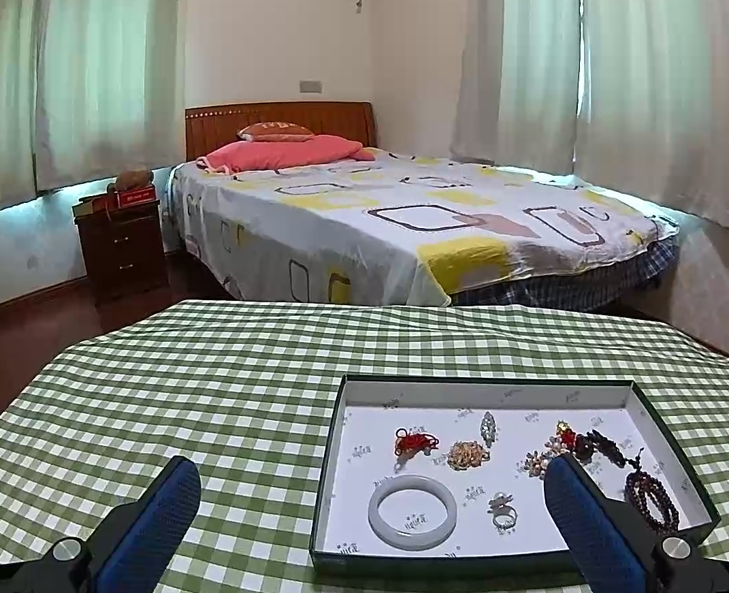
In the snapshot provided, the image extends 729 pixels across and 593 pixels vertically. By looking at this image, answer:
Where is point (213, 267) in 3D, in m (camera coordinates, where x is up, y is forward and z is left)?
(0.128, 1.665, 0.625)

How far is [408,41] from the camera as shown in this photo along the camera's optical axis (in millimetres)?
2477

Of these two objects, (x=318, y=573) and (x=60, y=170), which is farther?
(x=60, y=170)

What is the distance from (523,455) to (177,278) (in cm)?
223.4

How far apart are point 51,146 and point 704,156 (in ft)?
10.00

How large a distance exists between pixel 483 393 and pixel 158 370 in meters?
0.40

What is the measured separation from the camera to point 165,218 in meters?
2.25

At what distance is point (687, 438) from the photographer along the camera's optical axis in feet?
1.15

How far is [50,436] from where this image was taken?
0.35 m

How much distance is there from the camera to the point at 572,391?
1.337ft

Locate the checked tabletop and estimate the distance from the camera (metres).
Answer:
(251, 394), 0.445 metres

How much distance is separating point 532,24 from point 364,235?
1721 mm

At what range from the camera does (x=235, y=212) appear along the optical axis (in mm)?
1363

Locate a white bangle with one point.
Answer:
(412, 511)

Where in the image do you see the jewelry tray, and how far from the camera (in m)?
[442, 568], 0.227 m

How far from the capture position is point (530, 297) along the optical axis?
0.88m

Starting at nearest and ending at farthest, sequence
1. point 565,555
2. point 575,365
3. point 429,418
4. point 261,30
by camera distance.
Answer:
1. point 565,555
2. point 429,418
3. point 575,365
4. point 261,30

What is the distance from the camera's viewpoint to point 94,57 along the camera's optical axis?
169.7cm

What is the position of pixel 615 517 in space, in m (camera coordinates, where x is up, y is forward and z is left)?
(-0.046, 0.069, -0.054)

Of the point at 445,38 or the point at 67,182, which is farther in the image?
the point at 445,38
